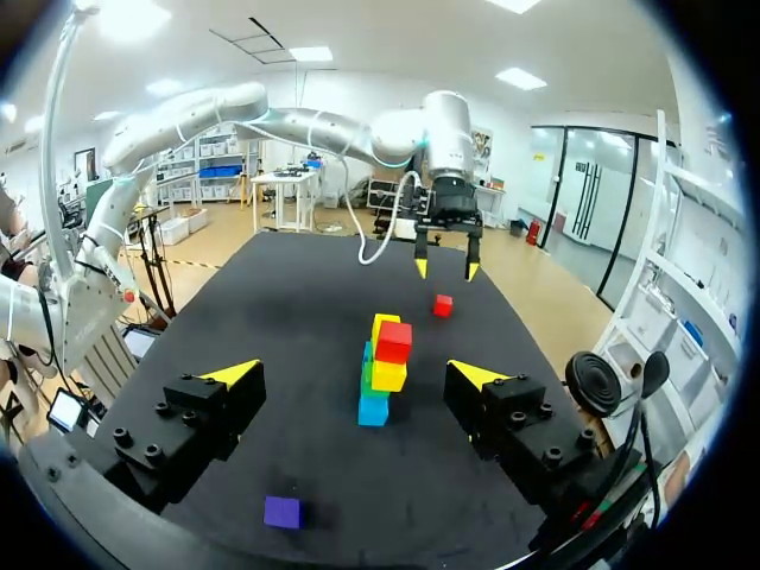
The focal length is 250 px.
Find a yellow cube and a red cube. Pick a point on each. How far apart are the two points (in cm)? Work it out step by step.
Yellow cube: at (388, 377), depth ~ 22.6 cm
Red cube: at (394, 339), depth ~ 22.2 cm
Offset in the image plane ~ 4.0 cm
Depth offset = 22.6 - 22.2 = 0.4 cm
Total distance = sqrt(offset in the image plane**2 + depth offset**2) = sqrt(4.0**2 + 0.4**2) = 4.0 cm
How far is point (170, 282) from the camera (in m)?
1.726
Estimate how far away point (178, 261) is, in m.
2.050
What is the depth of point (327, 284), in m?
0.516
